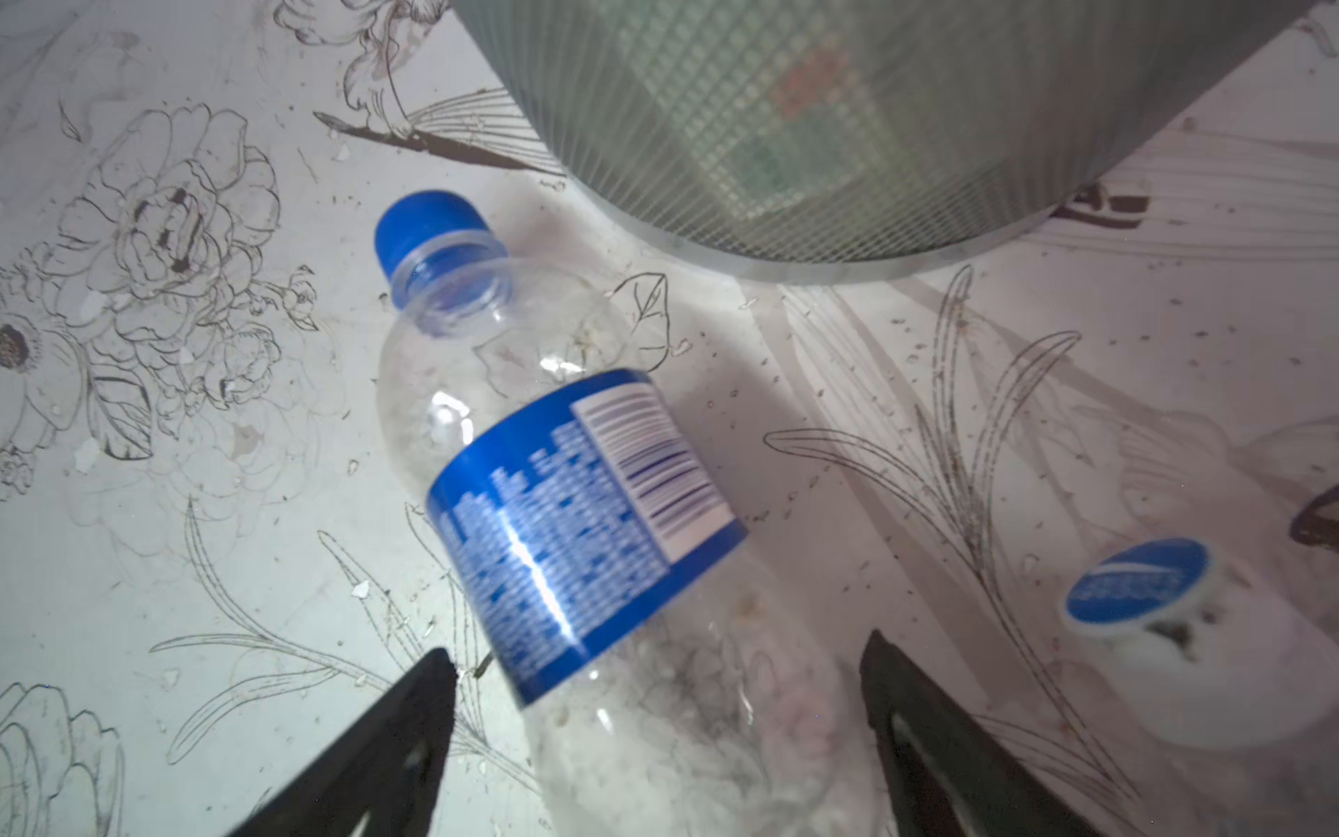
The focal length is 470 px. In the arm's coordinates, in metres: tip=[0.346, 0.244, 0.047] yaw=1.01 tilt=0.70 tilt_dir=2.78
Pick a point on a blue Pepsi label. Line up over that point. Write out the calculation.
Blue Pepsi label: at (579, 513)
Spot straight below the gripper: (681, 637)
Error right in the picture ≈ -0.011 m
Error up in the picture ≈ 0.030 m
Picture right, in the arm's axes = (cos(yaw), sin(yaw)) = (cos(1.01), sin(1.01)) = (0.532, 0.847)
Picture up, in the arm's axes = (-sin(yaw), cos(yaw)) = (-0.847, 0.532)
Move = error right · picture right + error up · picture up = -0.011 · (0.532, 0.847) + 0.030 · (-0.847, 0.532) = (-0.031, 0.007) m
Target = tip + move = (0.346, 0.244) + (-0.031, 0.007) = (0.315, 0.251) m
Length of the move = √((-0.031)² + 0.007²) = 0.032 m
Lined up before moving (within 0.02 m)? 0.032 ≥ 0.02, so no
